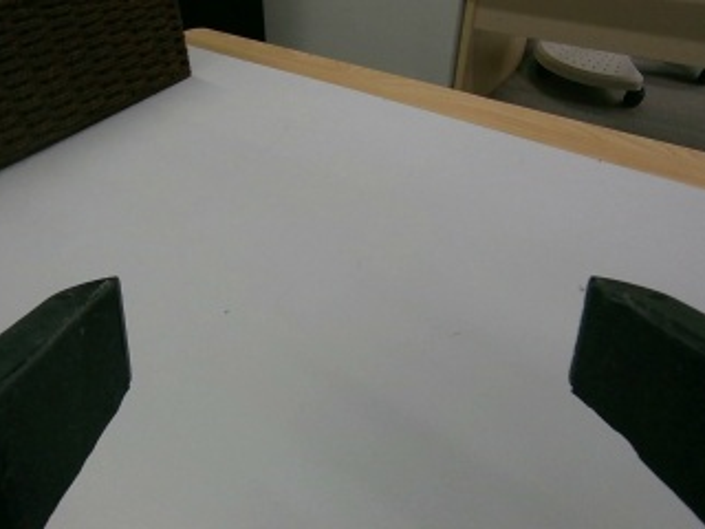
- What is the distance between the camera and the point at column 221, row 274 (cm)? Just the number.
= 30.3
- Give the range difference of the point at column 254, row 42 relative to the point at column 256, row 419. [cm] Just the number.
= 39.7
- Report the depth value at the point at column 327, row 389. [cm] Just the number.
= 24.5
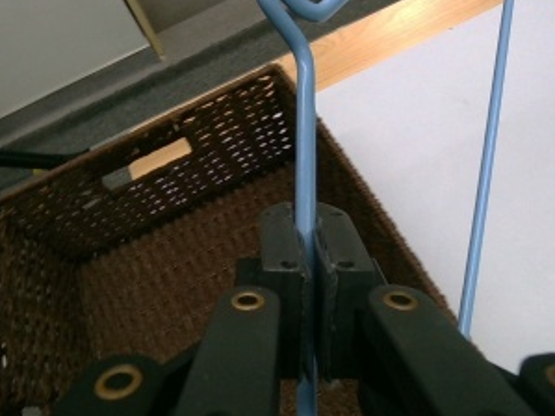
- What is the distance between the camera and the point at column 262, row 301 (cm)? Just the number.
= 7.3
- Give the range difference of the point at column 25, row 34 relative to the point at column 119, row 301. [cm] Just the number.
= 78.1
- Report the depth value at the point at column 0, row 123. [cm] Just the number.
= 132.8
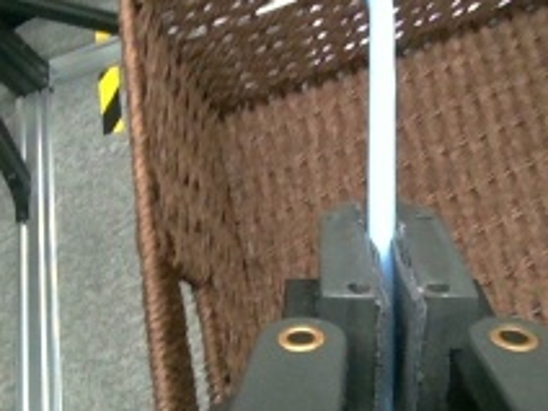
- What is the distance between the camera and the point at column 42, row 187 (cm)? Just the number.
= 119.7
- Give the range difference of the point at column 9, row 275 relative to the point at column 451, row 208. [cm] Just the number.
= 82.9
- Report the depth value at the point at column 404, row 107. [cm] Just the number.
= 33.8
